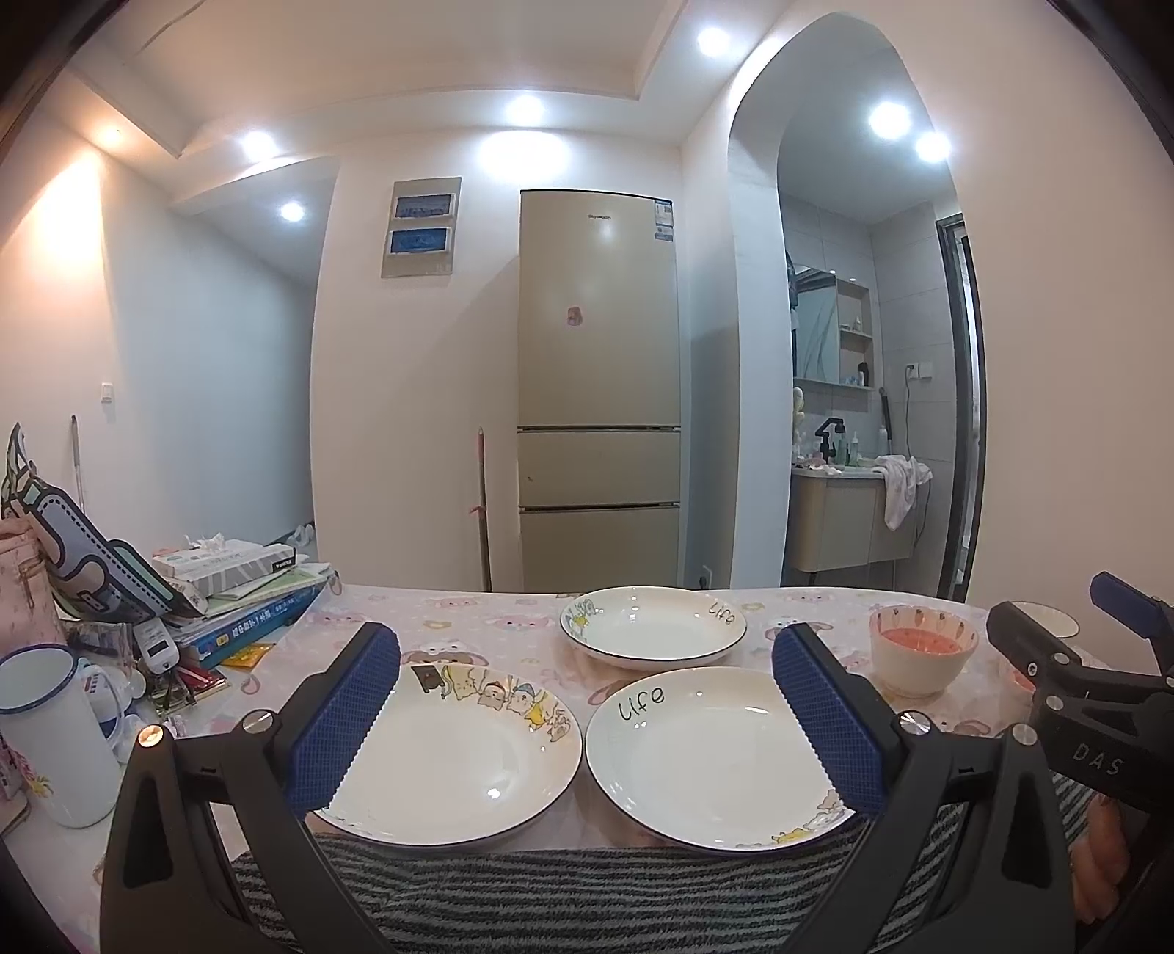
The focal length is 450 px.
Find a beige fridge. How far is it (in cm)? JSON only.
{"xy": [596, 310], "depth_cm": 133.1}
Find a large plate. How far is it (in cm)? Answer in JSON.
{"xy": [706, 756], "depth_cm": 26.8}
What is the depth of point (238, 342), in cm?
243.6
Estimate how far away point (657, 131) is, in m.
1.648
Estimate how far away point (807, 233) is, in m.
1.936
